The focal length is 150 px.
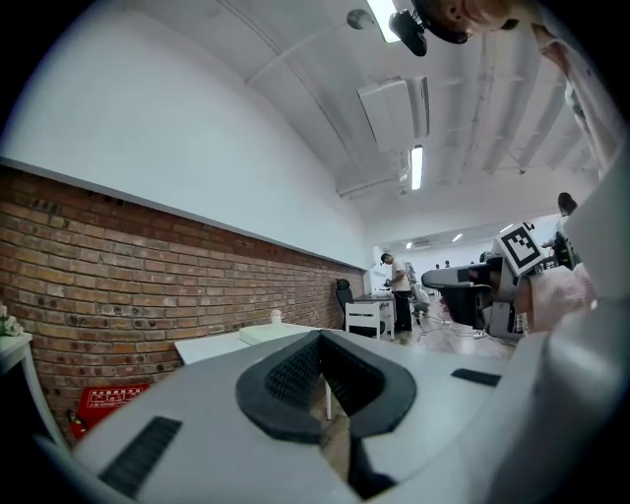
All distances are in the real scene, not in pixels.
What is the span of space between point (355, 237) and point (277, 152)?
2.309 meters

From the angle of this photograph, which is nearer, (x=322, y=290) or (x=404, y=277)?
(x=322, y=290)

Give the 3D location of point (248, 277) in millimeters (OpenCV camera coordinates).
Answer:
(-514, 174, 1037)

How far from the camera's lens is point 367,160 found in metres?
2.345

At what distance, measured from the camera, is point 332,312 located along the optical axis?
80.09 inches

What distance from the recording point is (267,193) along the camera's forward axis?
112.8cm

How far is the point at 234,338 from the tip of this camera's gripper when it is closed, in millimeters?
918

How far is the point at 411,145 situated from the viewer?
1534 mm

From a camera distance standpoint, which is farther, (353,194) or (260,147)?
(353,194)

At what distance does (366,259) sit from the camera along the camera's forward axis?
3.652 m

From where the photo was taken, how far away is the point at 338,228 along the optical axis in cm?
234.0

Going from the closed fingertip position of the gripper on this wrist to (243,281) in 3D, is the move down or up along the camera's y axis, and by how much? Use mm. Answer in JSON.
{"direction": "down", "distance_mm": 144}

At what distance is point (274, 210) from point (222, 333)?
0.979 meters

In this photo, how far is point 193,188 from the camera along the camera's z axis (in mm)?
628

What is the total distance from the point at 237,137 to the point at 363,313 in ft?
6.171

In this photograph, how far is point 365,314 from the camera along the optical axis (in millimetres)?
1359

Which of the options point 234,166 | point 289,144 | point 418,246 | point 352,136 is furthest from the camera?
point 418,246

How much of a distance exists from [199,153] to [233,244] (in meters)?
0.638

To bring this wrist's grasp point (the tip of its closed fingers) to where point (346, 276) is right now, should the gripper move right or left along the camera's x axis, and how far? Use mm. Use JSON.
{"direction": "right", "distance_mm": 516}

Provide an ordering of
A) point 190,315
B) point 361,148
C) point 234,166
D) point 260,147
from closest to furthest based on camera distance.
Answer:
point 190,315
point 234,166
point 260,147
point 361,148

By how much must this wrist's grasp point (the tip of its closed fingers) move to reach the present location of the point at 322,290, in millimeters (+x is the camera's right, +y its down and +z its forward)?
(52, 434, 1801)

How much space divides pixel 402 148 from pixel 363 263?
242.0 centimetres

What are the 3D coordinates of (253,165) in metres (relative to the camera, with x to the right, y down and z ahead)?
(-0.506, -0.693, 1.015)

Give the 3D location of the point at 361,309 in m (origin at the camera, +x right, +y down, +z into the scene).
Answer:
(0.433, 0.552, 1.384)

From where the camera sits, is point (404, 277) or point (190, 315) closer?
point (190, 315)

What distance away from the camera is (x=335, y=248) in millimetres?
2117

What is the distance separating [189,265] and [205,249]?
0.457 ft
